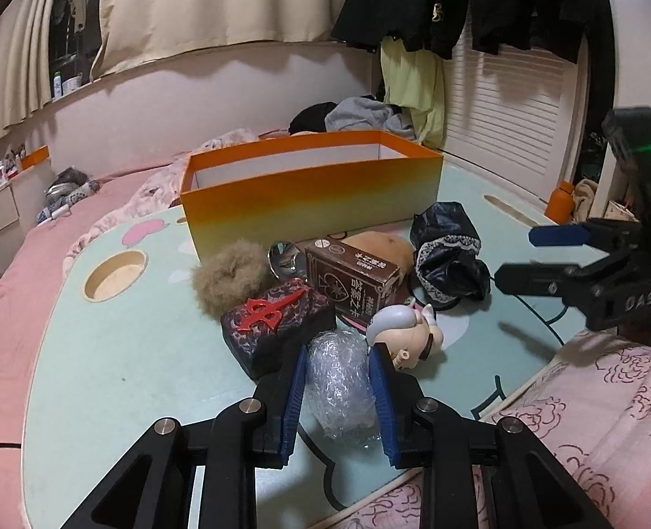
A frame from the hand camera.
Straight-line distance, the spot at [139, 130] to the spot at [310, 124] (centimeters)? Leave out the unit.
83
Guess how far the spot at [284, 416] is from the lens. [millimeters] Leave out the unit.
74
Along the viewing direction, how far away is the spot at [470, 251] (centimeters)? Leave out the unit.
17
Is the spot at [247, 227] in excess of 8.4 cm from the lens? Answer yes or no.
Yes
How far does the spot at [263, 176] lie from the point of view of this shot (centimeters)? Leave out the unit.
19
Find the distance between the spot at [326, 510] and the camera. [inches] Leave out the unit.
3
